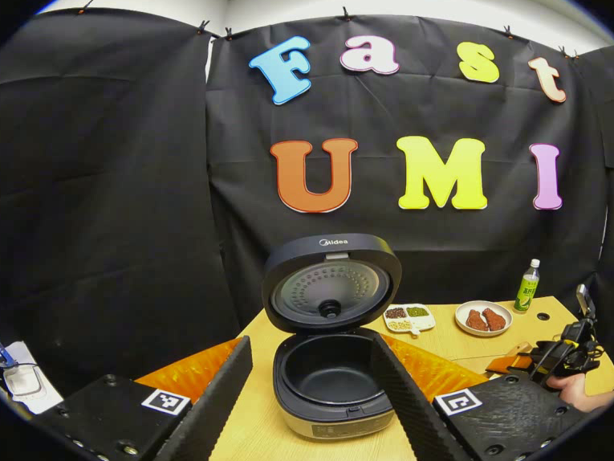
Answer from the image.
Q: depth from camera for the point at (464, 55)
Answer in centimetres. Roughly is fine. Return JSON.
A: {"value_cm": 61}
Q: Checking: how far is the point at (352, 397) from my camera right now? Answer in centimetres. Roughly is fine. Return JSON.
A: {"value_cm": 37}
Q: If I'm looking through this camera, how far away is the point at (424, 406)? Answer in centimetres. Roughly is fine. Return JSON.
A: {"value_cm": 6}
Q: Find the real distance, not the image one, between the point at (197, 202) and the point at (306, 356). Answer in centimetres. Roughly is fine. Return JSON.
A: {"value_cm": 72}
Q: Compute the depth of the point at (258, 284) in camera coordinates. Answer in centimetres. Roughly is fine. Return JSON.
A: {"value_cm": 104}
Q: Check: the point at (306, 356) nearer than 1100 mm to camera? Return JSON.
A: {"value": true}
